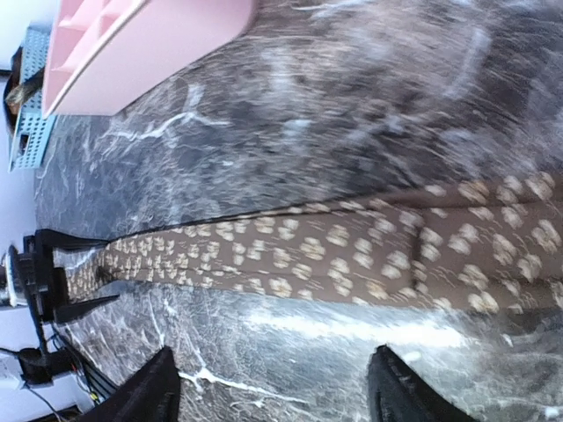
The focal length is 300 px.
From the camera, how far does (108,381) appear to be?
0.41m

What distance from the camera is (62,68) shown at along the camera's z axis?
9.54 inches

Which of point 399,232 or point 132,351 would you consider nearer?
point 399,232

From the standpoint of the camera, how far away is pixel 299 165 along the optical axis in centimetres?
16.7

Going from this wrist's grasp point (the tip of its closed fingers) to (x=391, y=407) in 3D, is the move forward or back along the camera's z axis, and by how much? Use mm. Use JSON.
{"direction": "back", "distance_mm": 19}

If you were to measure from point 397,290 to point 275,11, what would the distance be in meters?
0.18

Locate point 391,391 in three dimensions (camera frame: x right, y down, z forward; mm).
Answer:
(36, 54, 75)

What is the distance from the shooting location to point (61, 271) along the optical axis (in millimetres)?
300

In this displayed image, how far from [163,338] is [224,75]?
246 millimetres

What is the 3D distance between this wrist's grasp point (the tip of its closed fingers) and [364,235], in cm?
7.7

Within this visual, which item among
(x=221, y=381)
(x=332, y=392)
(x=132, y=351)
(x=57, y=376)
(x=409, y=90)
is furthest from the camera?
(x=57, y=376)

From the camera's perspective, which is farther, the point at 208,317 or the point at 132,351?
the point at 132,351

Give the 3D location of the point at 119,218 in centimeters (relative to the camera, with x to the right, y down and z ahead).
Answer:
(-16.8, 0.7, 30.1)

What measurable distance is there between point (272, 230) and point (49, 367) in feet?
2.15

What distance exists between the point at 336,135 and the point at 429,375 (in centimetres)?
13.8

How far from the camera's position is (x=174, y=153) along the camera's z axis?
0.23 m

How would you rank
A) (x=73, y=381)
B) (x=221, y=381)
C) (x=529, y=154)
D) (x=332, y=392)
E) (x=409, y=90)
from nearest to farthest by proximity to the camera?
(x=529, y=154) < (x=409, y=90) < (x=332, y=392) < (x=221, y=381) < (x=73, y=381)

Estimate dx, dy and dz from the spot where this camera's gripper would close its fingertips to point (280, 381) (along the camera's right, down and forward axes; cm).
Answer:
(0.5, 6.6, 9.3)

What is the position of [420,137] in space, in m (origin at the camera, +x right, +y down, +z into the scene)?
(0.069, -0.035, 0.127)

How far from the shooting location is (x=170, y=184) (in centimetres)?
23.8

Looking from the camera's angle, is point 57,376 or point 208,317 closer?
point 208,317

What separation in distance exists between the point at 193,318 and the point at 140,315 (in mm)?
100

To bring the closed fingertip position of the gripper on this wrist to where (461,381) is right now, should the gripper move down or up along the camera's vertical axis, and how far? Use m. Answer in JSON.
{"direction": "down", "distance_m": 0.036}

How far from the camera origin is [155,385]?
0.241ft

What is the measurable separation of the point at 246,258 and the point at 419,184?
111 millimetres

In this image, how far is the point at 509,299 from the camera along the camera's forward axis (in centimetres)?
10.3

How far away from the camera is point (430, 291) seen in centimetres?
12.3
